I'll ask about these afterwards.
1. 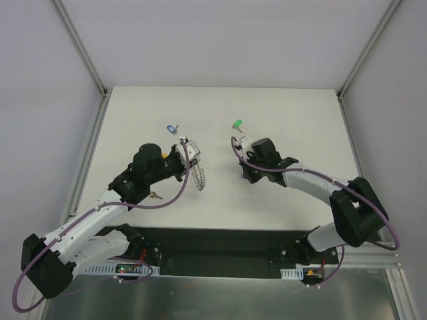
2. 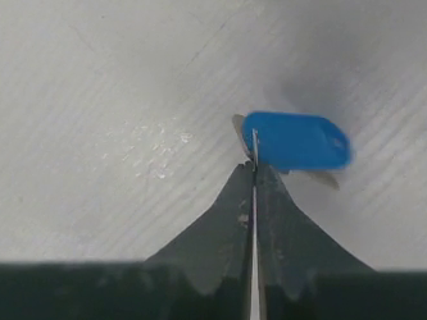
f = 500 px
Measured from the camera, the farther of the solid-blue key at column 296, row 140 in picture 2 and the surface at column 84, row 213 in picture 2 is the surface at column 84, row 213 in picture 2.
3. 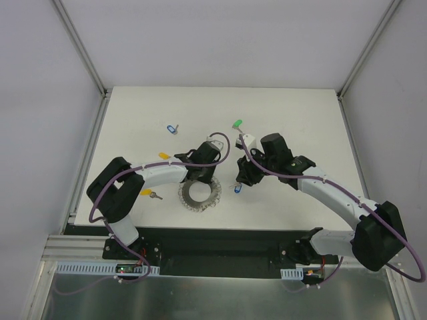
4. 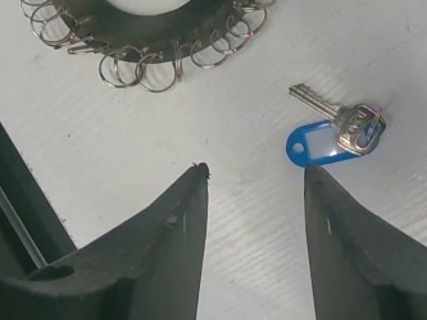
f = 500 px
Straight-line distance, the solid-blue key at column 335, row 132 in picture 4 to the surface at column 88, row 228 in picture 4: 0.155 m.
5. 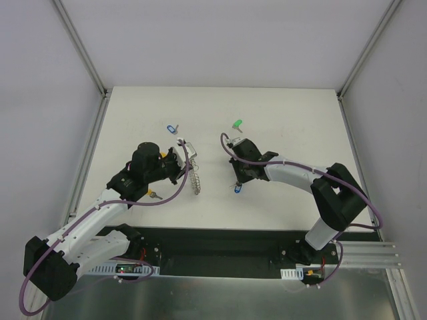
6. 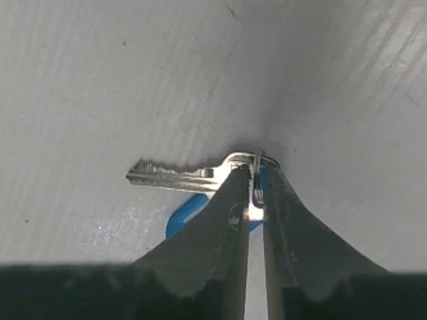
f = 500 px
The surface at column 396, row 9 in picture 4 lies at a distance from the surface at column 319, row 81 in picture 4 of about 0.053 m.
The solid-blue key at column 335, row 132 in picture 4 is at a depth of 0.255 m.
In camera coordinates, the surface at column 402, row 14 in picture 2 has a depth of 0.168 m.
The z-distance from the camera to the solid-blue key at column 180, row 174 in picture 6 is 0.174 m.
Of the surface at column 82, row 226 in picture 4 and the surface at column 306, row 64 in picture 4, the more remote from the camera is the surface at column 82, row 226 in picture 4.
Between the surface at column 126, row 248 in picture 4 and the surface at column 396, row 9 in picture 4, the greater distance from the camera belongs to the surface at column 396, row 9 in picture 4.
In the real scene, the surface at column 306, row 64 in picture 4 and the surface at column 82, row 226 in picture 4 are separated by 0.161 m, point to point.
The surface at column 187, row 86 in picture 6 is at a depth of 0.160 m.
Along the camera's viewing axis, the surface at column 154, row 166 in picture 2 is 0.199 m out.
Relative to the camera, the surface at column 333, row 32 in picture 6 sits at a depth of 0.146 m.
